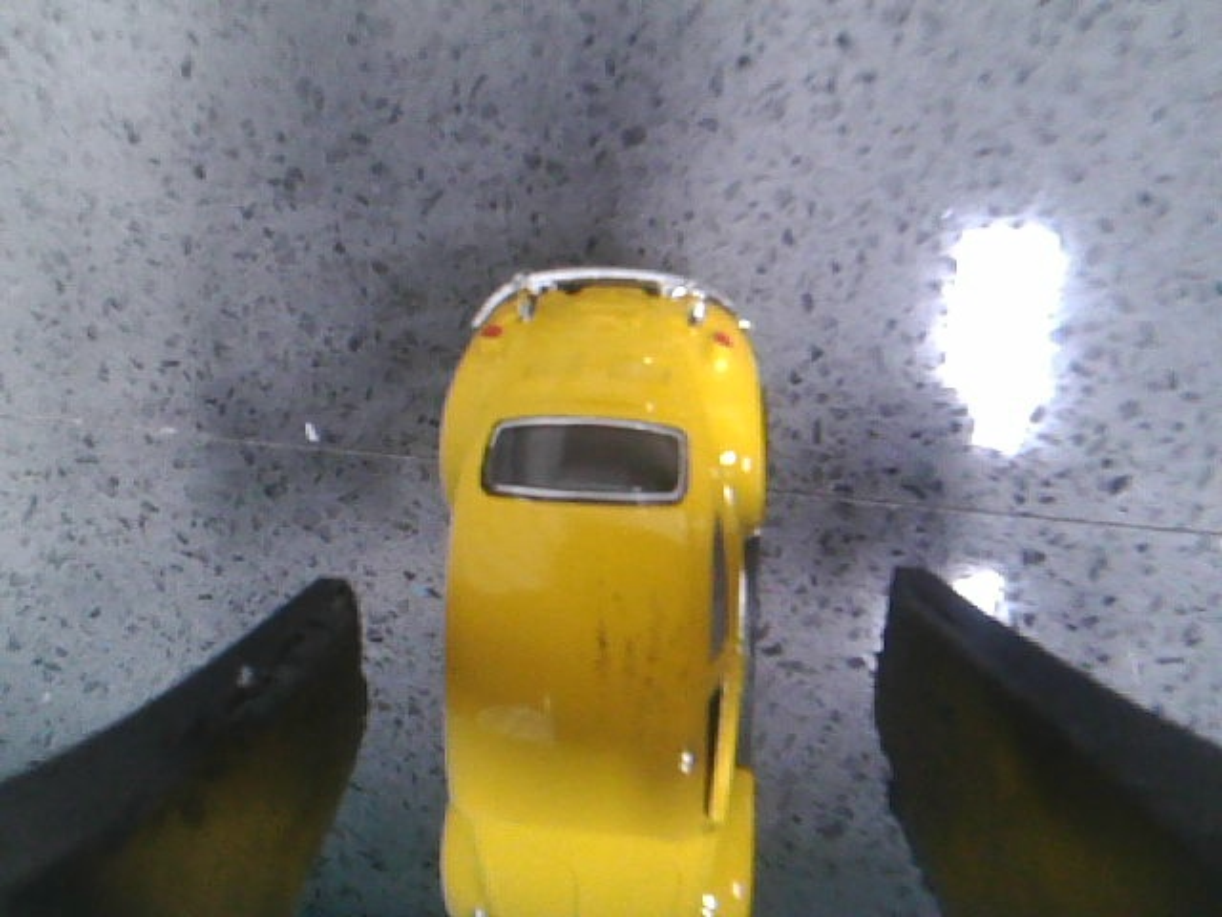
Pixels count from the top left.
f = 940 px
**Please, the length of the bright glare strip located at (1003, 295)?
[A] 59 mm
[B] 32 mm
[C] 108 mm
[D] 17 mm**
[B] 32 mm

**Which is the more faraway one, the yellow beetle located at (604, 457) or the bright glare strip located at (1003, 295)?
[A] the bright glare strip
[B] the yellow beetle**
[A] the bright glare strip

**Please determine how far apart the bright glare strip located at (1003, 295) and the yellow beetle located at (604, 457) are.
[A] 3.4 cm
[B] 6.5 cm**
[B] 6.5 cm

